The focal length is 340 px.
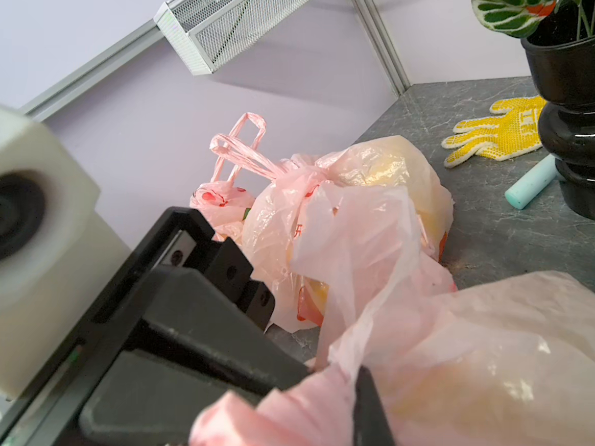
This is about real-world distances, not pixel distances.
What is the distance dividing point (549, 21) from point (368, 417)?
31.1 centimetres

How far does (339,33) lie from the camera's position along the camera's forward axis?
744mm

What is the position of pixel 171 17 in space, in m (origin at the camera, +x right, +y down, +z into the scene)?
(-0.176, -0.276, 0.499)

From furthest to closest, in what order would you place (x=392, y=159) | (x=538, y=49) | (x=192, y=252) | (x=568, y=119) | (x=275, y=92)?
1. (x=275, y=92)
2. (x=392, y=159)
3. (x=568, y=119)
4. (x=538, y=49)
5. (x=192, y=252)

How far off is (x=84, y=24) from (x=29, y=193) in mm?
627

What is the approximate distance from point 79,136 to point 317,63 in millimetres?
464

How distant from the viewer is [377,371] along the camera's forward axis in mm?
118

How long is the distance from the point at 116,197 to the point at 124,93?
0.167 m

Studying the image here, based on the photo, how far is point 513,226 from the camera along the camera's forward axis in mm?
361

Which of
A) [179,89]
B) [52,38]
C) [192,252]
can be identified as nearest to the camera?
[192,252]

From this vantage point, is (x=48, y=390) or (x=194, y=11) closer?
(x=48, y=390)

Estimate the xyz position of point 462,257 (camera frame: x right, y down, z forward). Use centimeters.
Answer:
(19.2, 3.7, 37.7)

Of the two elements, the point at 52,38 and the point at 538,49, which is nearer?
the point at 538,49

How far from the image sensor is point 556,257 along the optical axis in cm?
30.8

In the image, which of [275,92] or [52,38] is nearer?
[52,38]

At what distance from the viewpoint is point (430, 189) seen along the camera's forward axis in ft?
1.198

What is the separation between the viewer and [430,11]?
61.8cm

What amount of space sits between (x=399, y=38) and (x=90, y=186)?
0.810 m

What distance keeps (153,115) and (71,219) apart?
626 millimetres

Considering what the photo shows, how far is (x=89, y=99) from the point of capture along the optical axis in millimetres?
592

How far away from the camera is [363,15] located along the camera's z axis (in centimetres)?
74.1

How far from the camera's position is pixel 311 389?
0.076 m

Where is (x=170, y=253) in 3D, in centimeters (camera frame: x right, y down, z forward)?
(-4.5, 1.0, 13.4)
